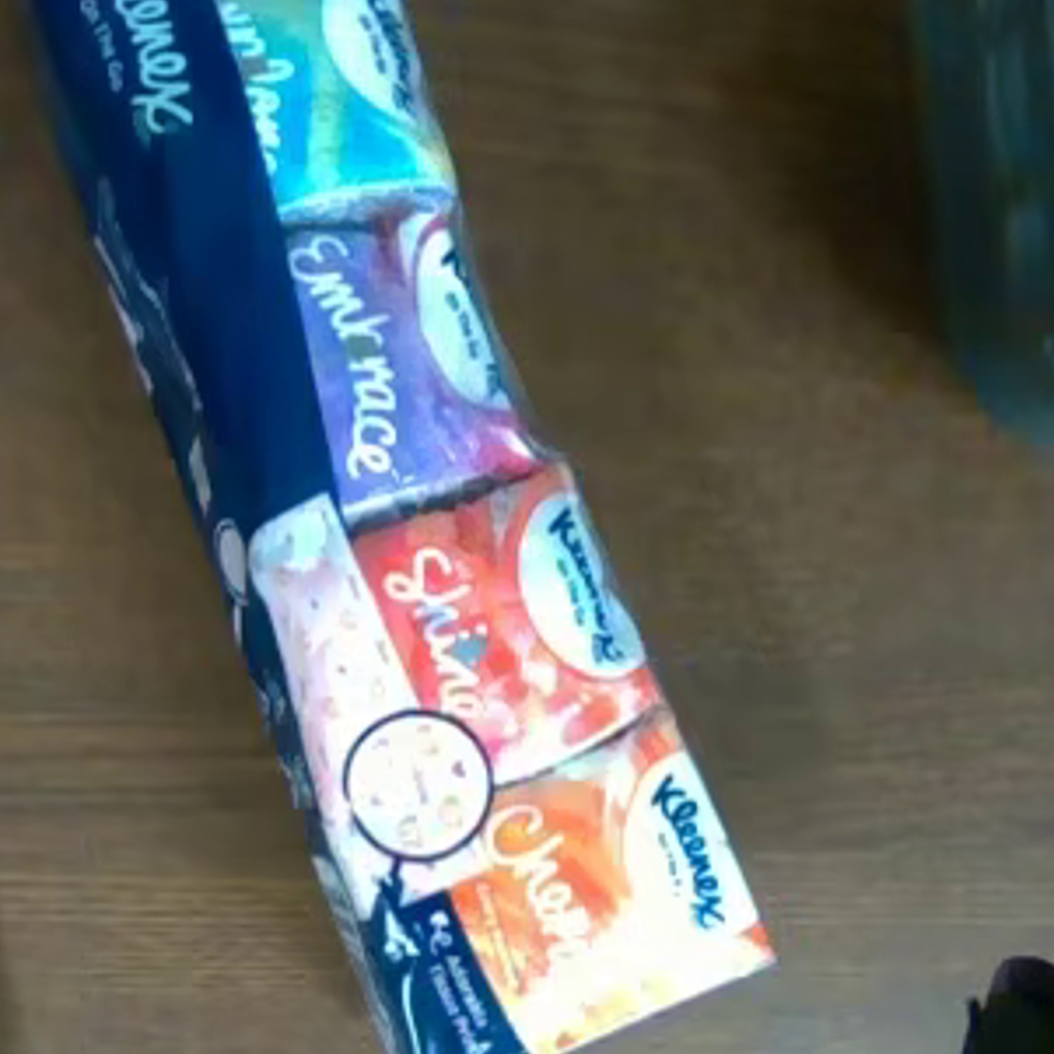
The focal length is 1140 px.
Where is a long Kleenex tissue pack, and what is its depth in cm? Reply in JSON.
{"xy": [537, 891], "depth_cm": 20.6}
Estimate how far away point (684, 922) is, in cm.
21.2
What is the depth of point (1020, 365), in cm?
26.1
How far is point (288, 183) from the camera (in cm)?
20.5
